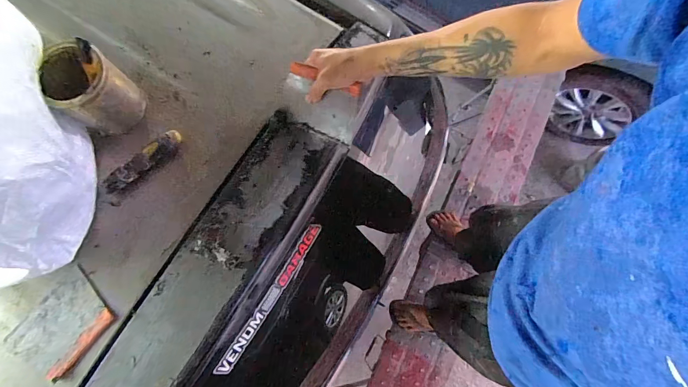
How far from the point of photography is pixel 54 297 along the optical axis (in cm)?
51.4

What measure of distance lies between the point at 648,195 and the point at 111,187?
64.3cm

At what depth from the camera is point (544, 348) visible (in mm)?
442

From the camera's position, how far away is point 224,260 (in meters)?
0.517

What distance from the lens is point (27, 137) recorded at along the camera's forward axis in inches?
15.46

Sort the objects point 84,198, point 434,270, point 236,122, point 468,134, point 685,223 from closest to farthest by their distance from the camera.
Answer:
point 685,223
point 84,198
point 236,122
point 434,270
point 468,134

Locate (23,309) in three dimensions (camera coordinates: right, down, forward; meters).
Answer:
(-0.475, 0.171, 0.507)

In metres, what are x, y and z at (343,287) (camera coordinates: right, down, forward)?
(-0.002, 0.326, 1.187)

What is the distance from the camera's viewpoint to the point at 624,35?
286 millimetres

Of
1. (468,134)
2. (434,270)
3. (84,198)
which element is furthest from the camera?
(468,134)

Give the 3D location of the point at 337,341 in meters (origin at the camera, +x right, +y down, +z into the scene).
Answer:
(-0.021, 0.494, 1.142)

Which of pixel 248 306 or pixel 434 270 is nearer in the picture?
pixel 248 306

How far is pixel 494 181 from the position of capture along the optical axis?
55.58 inches

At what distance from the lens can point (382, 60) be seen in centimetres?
48.4

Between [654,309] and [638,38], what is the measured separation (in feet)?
0.688

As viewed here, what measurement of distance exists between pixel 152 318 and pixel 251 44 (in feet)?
1.594

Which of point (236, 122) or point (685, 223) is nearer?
point (685, 223)

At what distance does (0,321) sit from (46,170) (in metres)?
0.276

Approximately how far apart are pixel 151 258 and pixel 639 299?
0.584 m

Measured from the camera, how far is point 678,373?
0.208 metres

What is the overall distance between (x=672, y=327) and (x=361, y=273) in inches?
39.85

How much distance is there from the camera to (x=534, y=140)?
149.1cm
